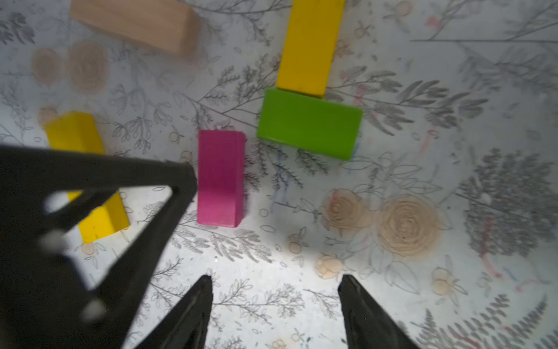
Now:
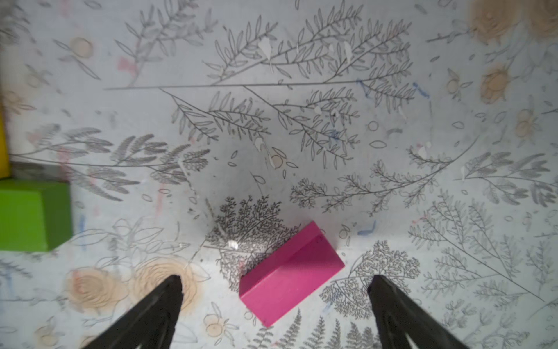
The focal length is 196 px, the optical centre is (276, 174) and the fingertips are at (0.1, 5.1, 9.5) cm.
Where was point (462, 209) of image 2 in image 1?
out of view
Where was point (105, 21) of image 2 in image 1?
out of view
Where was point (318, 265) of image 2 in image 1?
out of view
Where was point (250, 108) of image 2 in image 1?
[541, 63]
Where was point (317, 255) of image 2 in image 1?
out of view
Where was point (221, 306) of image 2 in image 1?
[455, 263]
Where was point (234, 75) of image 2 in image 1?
[532, 32]
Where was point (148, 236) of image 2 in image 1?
[406, 172]
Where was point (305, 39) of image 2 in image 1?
out of view
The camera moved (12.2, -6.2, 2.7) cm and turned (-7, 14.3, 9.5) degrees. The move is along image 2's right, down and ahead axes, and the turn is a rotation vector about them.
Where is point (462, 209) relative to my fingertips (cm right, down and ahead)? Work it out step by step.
In image 1: out of view, so can't triangulate
Depth ≈ 13.8 cm
Right of the camera ≈ 13.1 cm
Down from the camera ≈ 2.3 cm
From the fingertips = (right, down, depth) − fingertips = (13.1, 2.3, 13.8) − (0.1, 5.1, 9.5) = (13.0, -2.8, 4.3) cm
Would the fingertips close on that exact spot? no
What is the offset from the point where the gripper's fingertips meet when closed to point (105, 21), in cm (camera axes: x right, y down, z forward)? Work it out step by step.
In image 1: out of view, so can't triangulate
Depth ≈ 9.2 cm
Right of the camera ≈ -8.1 cm
Down from the camera ≈ -6.7 cm
From the fingertips = (right, down, depth) − fingertips = (-8.1, -6.7, 9.2) − (0.1, 5.1, 9.5) = (-8.2, -11.8, -0.3) cm
Would the fingertips close on that exact spot? no
